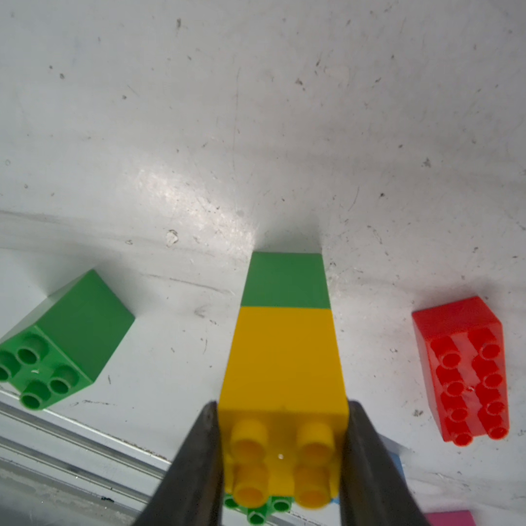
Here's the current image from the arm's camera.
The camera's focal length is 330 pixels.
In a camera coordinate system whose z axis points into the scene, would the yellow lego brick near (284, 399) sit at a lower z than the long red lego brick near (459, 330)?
yes

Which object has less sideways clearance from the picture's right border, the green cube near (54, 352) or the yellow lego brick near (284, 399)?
the yellow lego brick

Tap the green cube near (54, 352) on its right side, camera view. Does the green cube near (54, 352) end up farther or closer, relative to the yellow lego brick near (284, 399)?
farther

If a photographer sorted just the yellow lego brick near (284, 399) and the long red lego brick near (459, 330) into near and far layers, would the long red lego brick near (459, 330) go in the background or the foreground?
the background

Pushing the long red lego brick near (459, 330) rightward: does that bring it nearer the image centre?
no

